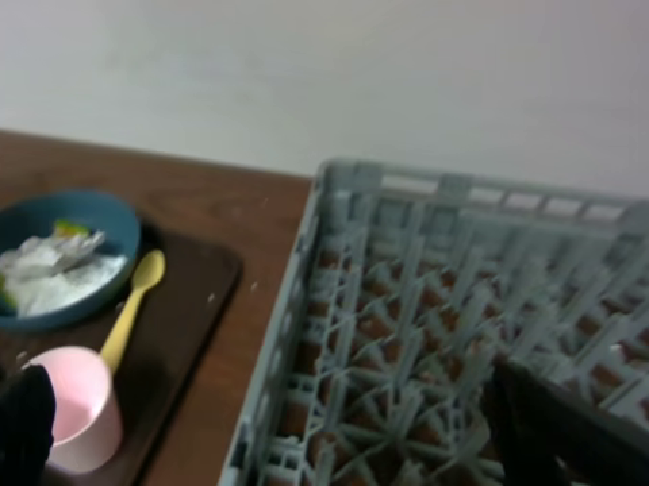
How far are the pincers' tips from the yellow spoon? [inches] About 16.7 inches
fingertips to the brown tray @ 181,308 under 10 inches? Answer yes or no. No
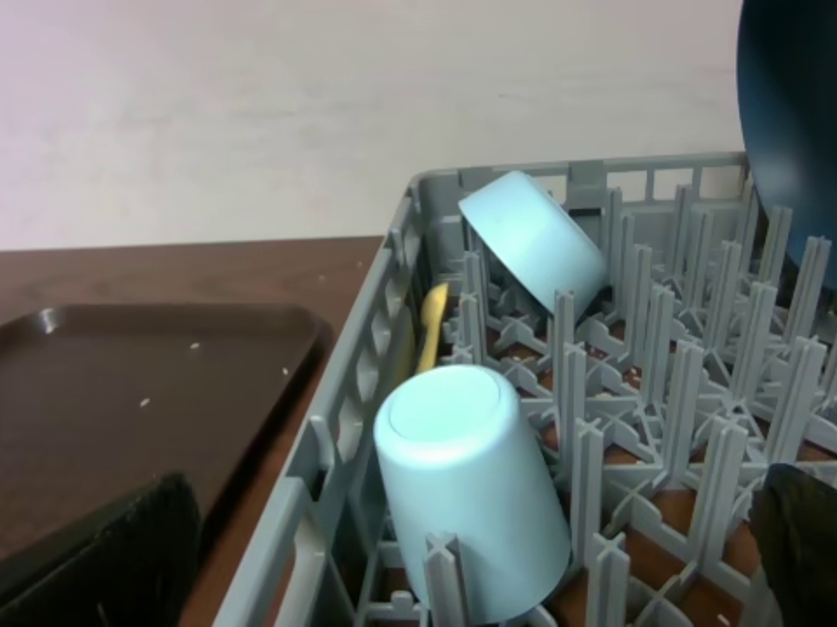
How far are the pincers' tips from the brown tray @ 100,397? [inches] About 16.2 inches
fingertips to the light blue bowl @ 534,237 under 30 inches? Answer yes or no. Yes
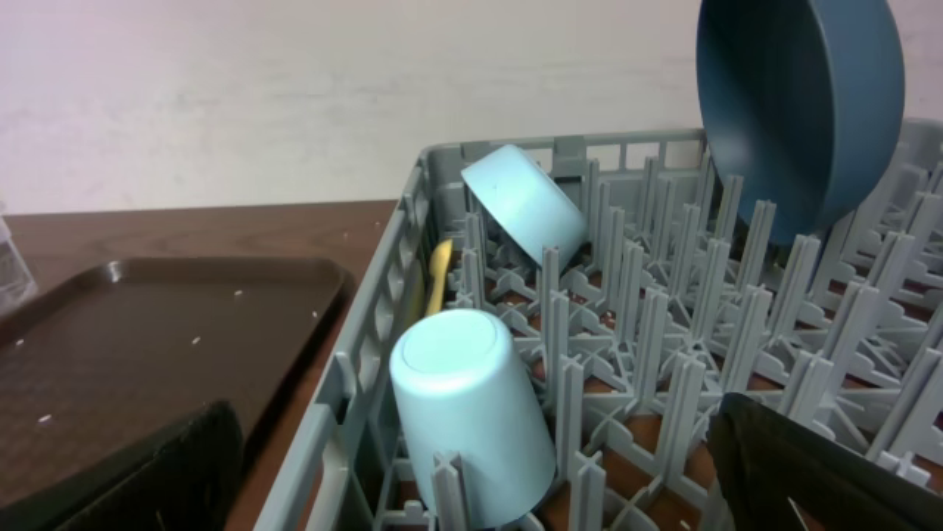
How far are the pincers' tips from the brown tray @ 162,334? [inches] About 16.3 inches
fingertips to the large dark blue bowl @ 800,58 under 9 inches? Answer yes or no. No
